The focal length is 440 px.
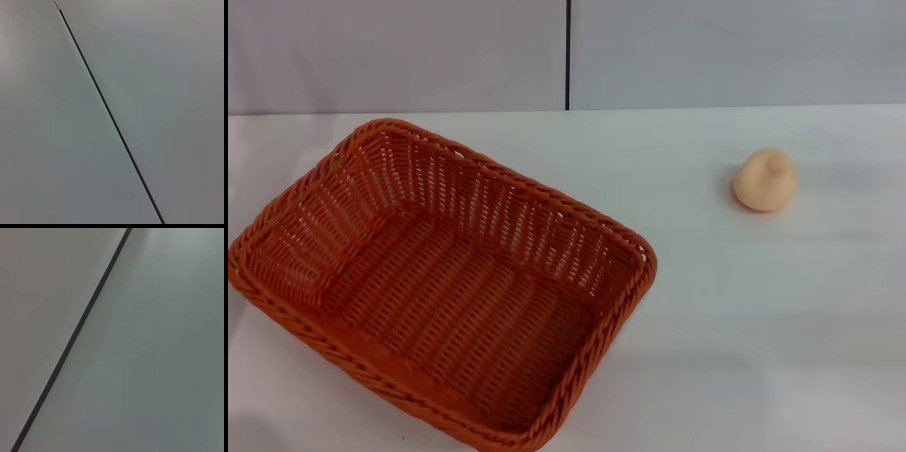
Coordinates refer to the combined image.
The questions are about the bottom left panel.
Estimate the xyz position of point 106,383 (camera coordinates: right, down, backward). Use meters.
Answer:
(-0.004, 0.033, -0.335)

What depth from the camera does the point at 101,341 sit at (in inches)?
13.96

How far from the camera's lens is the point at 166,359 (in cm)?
34.8

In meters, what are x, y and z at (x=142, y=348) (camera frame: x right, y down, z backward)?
(0.025, 0.007, -0.353)

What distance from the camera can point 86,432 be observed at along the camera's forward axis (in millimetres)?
314

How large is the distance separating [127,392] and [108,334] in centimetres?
5.5

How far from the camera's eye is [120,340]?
35.6 cm

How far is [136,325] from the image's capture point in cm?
36.5

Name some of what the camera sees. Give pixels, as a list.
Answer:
- grey panelled wall (216,364)

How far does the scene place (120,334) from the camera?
0.359 m

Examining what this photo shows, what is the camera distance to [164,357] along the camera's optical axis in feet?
1.148

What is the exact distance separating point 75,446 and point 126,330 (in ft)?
0.345

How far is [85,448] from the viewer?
1.009 ft
